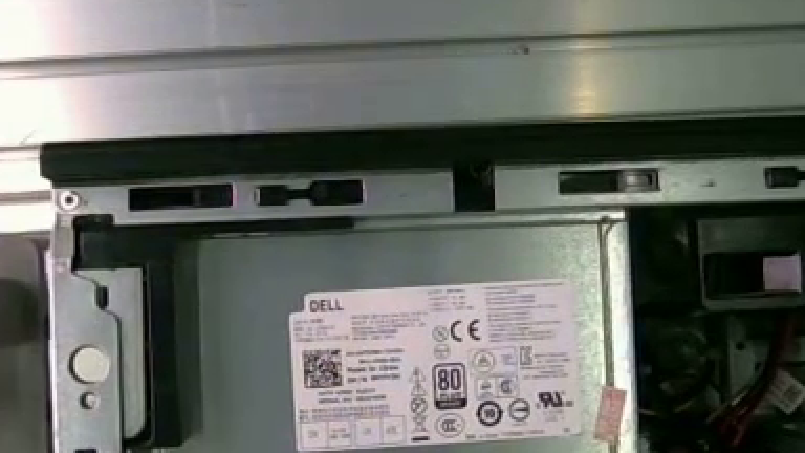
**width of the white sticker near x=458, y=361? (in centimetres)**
roughly 4.2cm

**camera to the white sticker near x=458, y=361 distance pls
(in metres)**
roughly 0.224m

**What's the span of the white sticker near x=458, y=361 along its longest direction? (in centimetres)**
roughly 7.7cm

